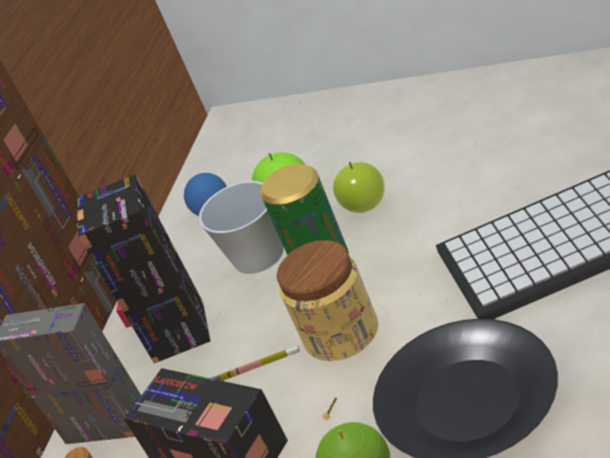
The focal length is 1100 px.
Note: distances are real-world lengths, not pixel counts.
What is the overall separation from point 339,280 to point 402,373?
10.9 cm

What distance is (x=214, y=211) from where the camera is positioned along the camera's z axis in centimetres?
128.9

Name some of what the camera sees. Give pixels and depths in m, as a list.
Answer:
- cup (247, 240): 1.237 m

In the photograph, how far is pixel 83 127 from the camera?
137.94 inches

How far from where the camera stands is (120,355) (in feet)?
4.08

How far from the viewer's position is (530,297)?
1.09 meters

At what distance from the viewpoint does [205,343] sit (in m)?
1.21

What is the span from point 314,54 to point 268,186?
0.38 metres

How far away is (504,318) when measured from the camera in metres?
1.09

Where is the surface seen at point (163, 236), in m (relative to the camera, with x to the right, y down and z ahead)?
(-0.151, 0.008, 1.174)

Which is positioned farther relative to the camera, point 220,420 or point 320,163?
point 320,163

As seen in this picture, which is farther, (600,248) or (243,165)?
(243,165)

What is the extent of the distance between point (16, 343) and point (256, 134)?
552 mm

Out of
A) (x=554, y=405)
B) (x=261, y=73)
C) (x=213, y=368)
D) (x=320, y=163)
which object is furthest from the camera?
(x=261, y=73)

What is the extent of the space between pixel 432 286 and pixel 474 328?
10.3cm

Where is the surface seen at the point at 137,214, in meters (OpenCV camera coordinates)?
(-0.168, -0.015, 1.099)

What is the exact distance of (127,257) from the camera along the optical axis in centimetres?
112.6

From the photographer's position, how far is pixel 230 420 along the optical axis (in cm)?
100.0
